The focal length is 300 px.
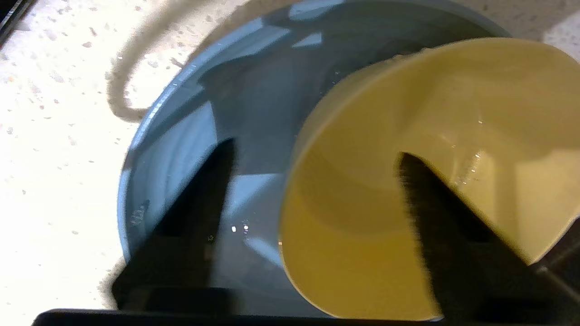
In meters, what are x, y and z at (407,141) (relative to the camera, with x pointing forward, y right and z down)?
(0.149, 0.059, -0.013)

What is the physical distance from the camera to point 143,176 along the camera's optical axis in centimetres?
14.0

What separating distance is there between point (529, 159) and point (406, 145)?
52 millimetres

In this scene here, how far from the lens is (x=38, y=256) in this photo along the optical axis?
16.4 cm

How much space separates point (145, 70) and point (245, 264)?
0.117 meters

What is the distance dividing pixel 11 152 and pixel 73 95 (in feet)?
0.139

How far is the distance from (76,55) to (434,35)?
16.1cm

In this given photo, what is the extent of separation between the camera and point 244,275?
6.94 inches

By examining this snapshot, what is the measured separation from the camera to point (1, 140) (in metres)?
0.132

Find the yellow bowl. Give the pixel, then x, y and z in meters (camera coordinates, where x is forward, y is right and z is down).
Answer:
(356, 205), at (0.153, 0.034, 0.020)

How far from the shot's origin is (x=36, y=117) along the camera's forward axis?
13.0 cm

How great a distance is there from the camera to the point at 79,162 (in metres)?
0.143

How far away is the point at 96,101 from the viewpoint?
0.430 ft

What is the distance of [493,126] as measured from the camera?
0.441 ft

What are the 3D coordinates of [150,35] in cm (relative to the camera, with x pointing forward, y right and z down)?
(12.3, -5.9, -5.5)
